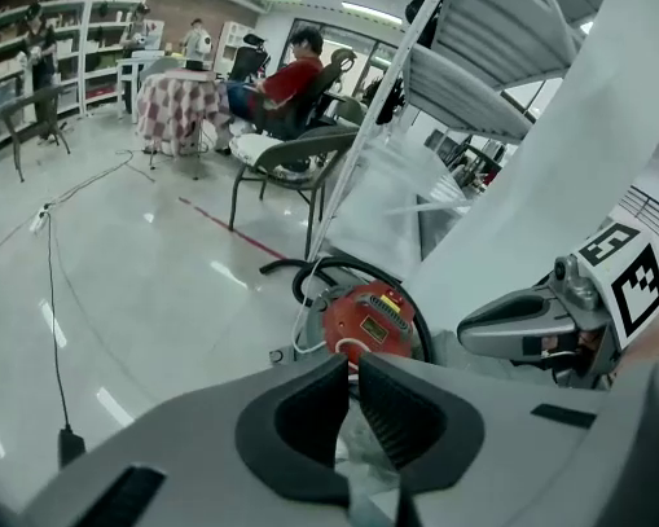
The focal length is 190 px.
1. Camera-to-chair near (285,153) range? Tell me briefly. Answer N/A if you can't see it.
About 64.3 centimetres from the camera.
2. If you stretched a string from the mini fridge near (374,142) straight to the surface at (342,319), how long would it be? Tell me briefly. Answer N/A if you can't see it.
N/A
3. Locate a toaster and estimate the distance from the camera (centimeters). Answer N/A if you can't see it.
N/A
4. Estimate the real-world distance between the surface at (189,272) and the surface at (290,317). Tell me briefly.
The distance is about 48.2 centimetres.
